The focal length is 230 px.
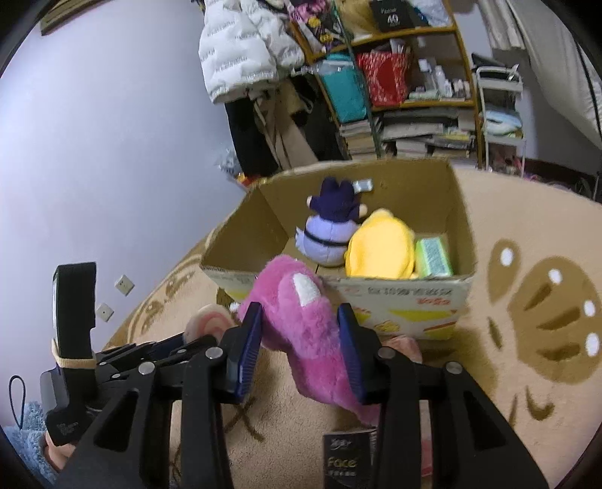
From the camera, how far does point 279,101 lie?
99.1 centimetres

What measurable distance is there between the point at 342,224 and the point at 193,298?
287 millimetres

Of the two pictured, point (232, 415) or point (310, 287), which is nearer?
point (310, 287)

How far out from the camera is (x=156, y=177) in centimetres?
101.9

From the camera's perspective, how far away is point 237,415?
205mm

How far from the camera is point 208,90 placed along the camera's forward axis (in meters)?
0.729

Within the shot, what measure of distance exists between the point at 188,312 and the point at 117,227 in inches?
38.13

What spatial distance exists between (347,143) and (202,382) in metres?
1.179

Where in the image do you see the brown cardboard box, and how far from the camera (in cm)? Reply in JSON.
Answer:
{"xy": [406, 300], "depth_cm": 14.4}

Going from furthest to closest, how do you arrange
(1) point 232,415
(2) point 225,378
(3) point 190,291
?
(3) point 190,291, (1) point 232,415, (2) point 225,378

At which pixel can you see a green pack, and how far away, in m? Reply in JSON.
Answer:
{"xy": [432, 257], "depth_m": 0.185}

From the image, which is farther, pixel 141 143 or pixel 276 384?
pixel 141 143

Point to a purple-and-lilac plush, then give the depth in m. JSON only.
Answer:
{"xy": [330, 228], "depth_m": 0.259}

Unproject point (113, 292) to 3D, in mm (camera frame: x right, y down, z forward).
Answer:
(-1015, 231, 947)

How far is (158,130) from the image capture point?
95.2 cm

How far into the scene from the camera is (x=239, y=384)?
0.210 feet

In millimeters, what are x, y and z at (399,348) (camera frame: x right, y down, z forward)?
(87, 87, 179)

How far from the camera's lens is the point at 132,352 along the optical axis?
15.6 cm

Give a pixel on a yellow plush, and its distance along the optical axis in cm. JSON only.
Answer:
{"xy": [380, 248], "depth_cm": 22.0}

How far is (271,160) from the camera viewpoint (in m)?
1.158

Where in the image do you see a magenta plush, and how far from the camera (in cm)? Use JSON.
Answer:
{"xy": [304, 331], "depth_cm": 10.1}

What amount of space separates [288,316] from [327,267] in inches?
7.81
